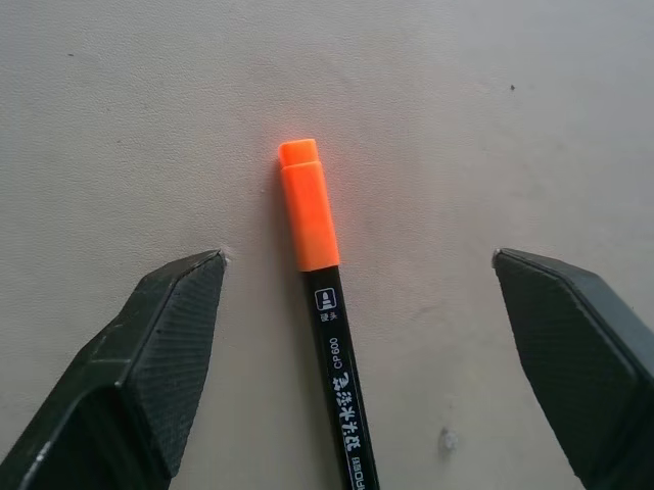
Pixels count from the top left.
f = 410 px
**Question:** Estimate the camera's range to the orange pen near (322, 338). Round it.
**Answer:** 11 centimetres

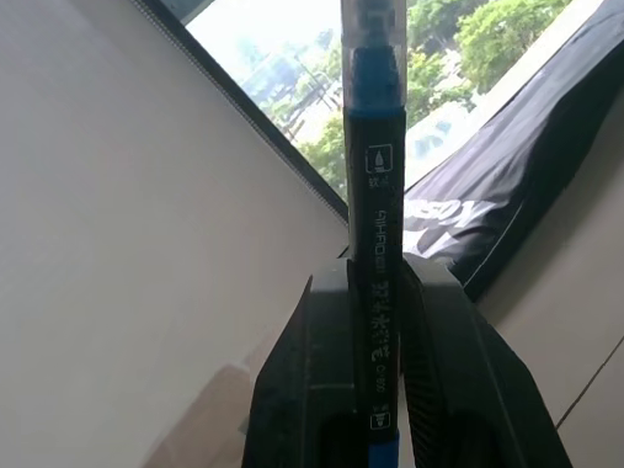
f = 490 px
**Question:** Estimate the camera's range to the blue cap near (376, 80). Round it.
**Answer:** 8 centimetres

